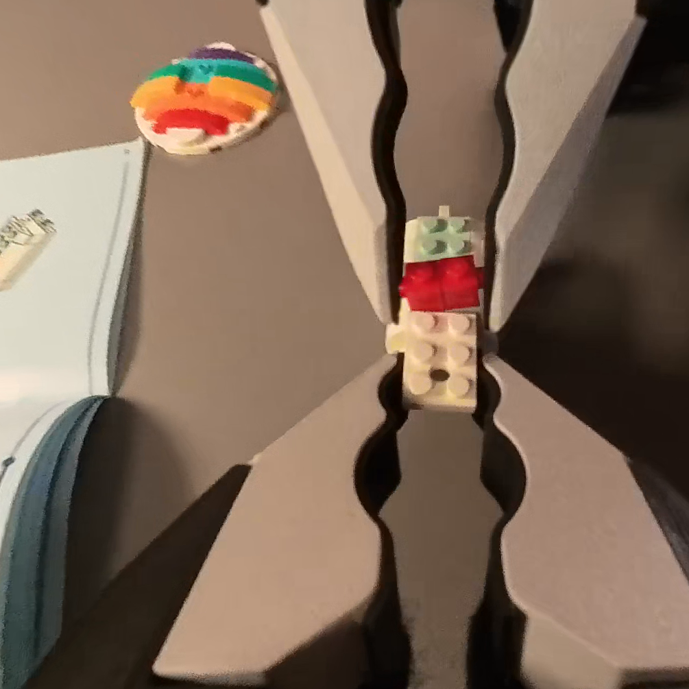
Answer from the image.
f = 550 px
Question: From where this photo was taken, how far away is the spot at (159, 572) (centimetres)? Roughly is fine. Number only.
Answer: 8

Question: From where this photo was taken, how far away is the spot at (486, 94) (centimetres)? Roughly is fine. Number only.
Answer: 25

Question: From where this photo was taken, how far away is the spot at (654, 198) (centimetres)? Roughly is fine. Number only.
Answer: 20

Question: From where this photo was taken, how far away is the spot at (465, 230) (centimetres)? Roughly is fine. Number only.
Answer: 16

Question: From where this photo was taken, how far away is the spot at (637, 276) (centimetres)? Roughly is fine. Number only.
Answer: 18

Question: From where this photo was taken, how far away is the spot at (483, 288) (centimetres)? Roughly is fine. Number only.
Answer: 12

